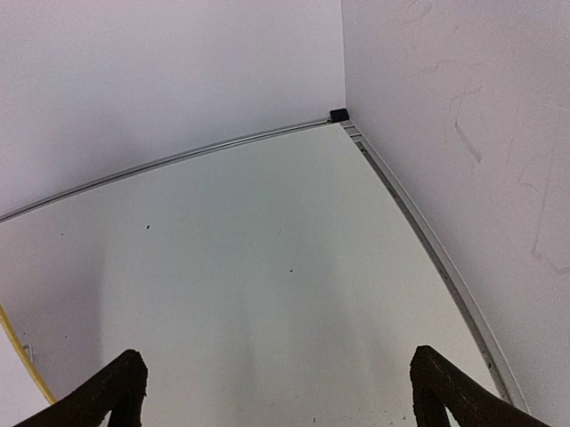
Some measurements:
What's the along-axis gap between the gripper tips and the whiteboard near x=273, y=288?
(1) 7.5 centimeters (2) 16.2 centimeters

2

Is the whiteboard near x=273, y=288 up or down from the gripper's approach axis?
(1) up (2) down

2

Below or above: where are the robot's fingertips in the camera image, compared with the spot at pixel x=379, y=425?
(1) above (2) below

1

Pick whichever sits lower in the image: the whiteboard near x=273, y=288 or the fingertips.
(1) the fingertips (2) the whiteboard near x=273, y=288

1

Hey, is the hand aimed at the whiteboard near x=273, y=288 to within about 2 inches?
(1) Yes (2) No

2

